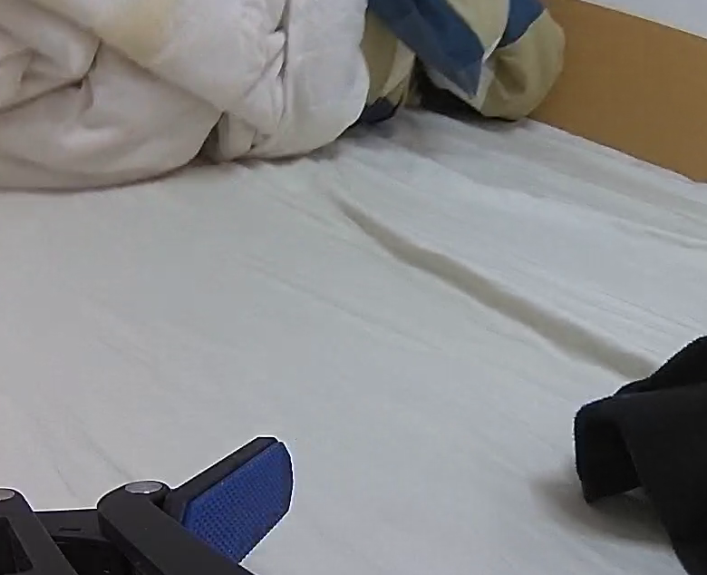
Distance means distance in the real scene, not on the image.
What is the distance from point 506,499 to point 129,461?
0.452ft

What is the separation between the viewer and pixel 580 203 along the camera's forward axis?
2.127ft

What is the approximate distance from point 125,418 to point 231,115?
32.5cm

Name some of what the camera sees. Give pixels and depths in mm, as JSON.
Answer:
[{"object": "white bed sheet", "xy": [227, 309], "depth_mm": 337}, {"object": "blue-and-beige patterned blanket", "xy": [445, 10], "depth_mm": 601}]

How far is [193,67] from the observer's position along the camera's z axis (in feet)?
1.436

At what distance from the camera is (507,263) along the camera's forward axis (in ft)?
1.543

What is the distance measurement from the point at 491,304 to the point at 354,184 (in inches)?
8.82

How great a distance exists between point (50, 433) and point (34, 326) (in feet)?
0.250

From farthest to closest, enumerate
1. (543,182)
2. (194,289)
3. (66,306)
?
(543,182)
(194,289)
(66,306)

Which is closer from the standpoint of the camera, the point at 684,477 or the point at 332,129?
the point at 684,477

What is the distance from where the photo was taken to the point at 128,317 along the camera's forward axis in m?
0.310

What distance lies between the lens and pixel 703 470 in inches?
8.19

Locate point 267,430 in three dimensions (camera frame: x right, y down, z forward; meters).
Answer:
(-0.034, 0.054, 0.256)

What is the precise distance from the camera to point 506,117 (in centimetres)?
97.4

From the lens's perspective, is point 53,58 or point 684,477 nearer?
point 684,477

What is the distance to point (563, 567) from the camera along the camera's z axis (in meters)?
0.209

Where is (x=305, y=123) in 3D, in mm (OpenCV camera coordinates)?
(-44, -138, 569)

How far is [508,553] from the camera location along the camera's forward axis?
0.213 metres
